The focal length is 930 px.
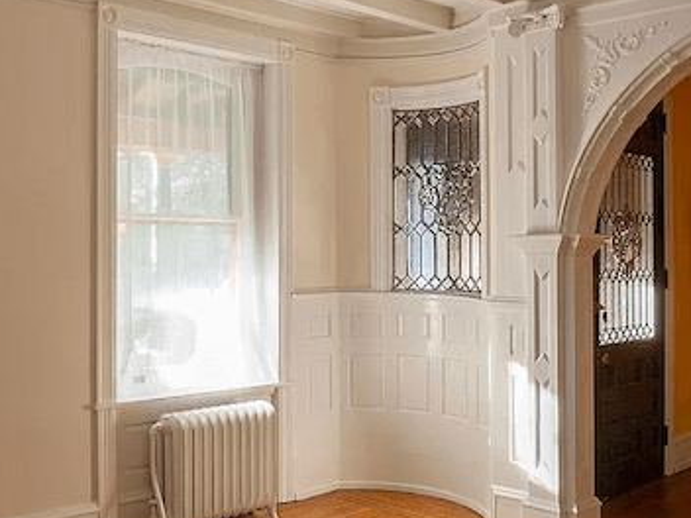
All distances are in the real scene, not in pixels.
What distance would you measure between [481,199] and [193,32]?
2035mm

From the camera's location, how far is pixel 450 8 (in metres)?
5.97

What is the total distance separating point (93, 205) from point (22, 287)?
0.58 m

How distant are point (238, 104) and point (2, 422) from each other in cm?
238

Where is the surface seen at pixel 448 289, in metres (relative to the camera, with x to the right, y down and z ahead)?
(0.64, 0.19, 6.06)

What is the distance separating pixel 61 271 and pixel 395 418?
2.60 m

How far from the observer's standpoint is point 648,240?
681cm

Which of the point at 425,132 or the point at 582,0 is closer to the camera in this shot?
the point at 582,0

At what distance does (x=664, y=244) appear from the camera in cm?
690

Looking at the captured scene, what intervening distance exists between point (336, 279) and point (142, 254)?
153 cm

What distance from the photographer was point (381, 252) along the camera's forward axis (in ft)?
20.5

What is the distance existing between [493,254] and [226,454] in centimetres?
195

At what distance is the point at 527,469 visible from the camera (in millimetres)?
5417

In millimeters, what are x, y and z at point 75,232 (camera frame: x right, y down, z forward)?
(-1406, -139, 4719)

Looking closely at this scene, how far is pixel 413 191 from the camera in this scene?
620cm

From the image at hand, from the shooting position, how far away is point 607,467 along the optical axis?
6.35 m

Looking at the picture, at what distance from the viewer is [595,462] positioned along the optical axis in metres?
6.19

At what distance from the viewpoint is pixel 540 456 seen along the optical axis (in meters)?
5.34

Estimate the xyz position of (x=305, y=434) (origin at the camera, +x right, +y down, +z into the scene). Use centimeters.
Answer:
(-27, 112, 604)
